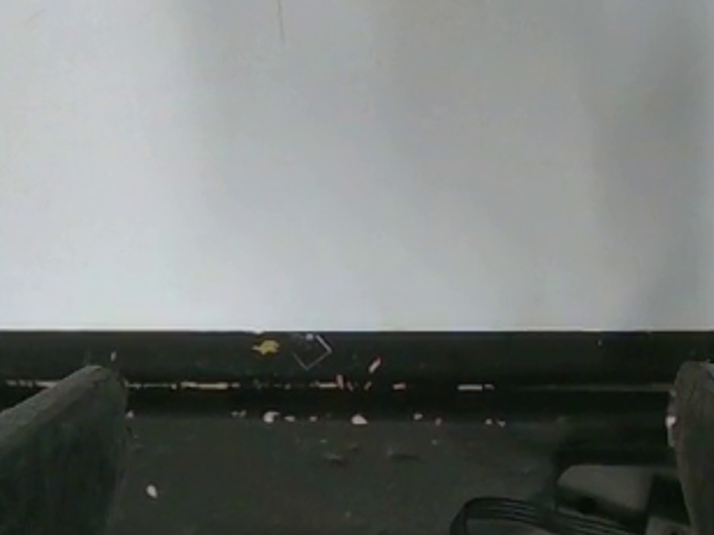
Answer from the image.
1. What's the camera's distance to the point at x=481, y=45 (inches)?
11.3
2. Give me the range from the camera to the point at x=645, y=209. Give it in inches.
11.2
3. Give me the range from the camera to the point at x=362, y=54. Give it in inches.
11.8
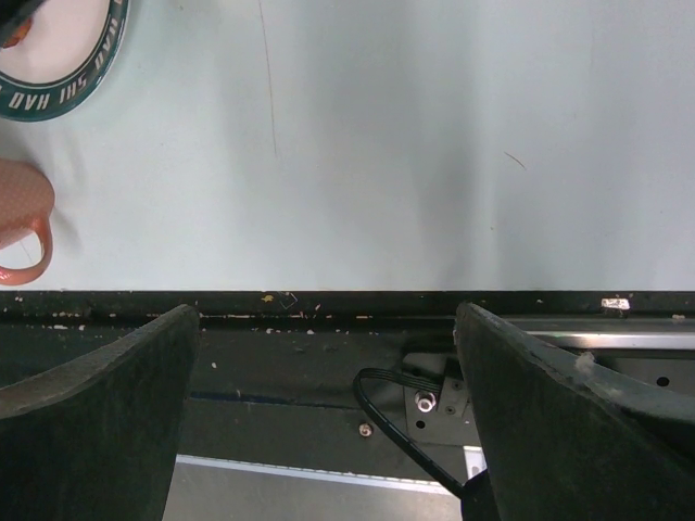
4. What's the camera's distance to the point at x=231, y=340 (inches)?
14.0
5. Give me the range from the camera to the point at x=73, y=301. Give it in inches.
16.1
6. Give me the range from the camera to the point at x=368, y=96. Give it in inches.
11.1
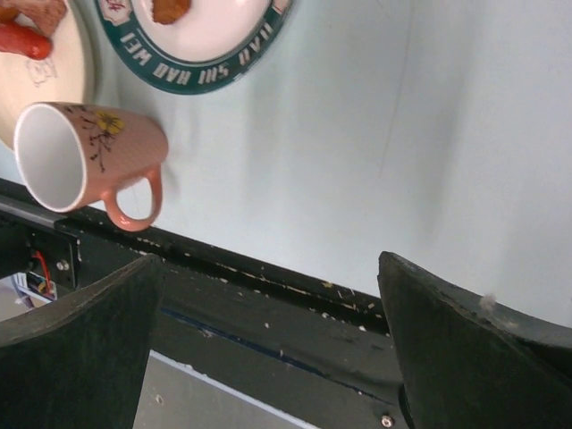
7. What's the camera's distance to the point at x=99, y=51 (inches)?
14.3
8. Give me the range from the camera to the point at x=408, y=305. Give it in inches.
4.7
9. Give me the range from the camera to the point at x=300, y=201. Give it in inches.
12.4
